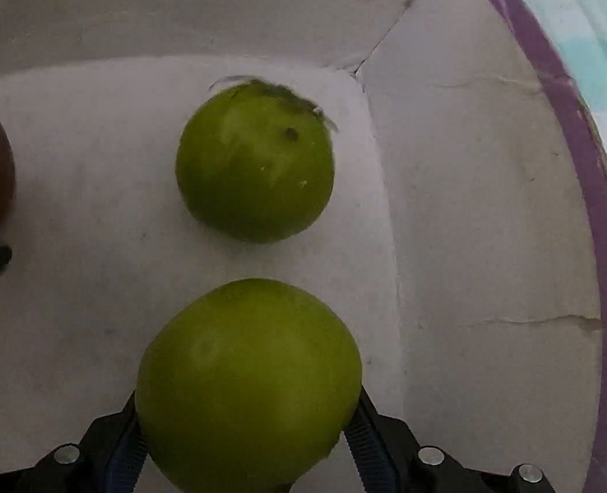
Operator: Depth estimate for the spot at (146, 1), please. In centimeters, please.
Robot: 12.6
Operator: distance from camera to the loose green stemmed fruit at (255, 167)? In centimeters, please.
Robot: 10.8
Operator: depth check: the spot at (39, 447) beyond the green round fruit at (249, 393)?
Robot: Yep.
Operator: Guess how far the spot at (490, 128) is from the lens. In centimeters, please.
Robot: 12.0
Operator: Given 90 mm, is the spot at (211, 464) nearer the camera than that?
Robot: Yep.
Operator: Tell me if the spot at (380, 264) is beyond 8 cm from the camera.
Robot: Yep.
